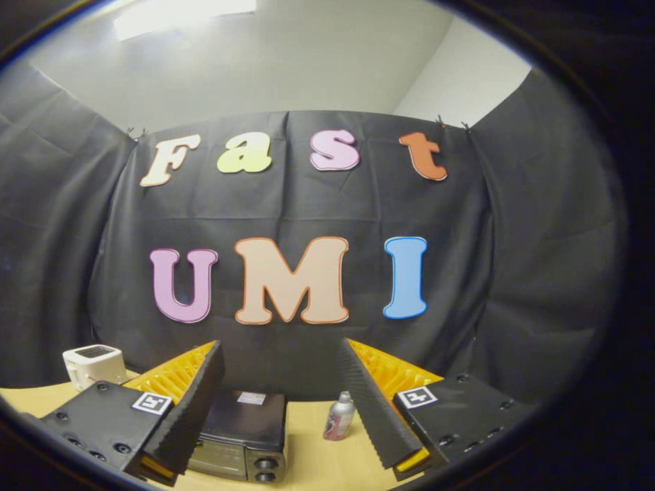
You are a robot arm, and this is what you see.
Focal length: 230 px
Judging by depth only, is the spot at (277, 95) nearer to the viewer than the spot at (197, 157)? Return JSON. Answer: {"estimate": false}
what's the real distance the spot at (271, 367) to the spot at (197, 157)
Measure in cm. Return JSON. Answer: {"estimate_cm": 97.8}
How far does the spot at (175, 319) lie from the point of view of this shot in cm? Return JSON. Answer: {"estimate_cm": 64.1}
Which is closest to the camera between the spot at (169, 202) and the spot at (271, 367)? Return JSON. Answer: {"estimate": "spot at (271, 367)"}
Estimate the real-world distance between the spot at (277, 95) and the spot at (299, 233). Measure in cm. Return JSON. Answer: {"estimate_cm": 176.4}
